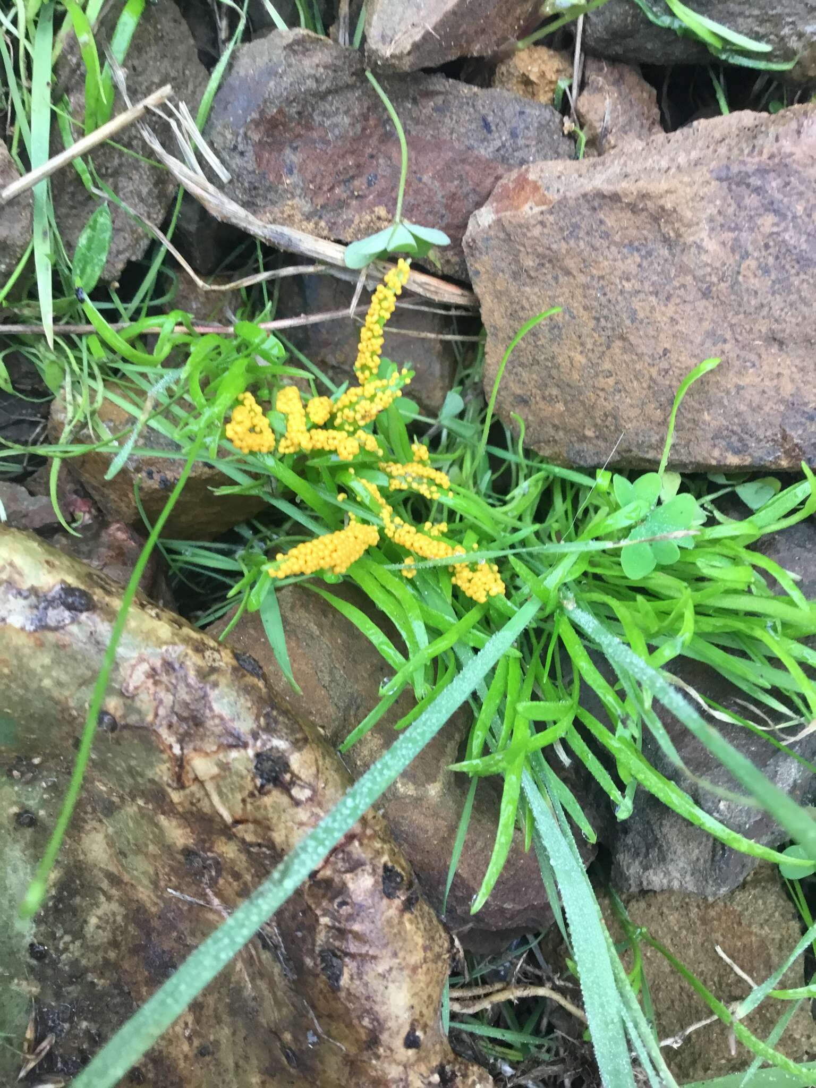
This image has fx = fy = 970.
> Measure the clover stem @ column 401, row 143 to the green grass blade @ column 501, row 373, straight line. Tell me briefly.
About 5.2 cm, straight-line.
> please estimate depth for the small twig @ column 299, row 237
Tell me briefly.
Around 21.2 cm.
> Estimate the distance that separates the weathered stone @ column 419, row 788 and the small twig @ column 299, row 237. Tell me briefly.
12.2 cm
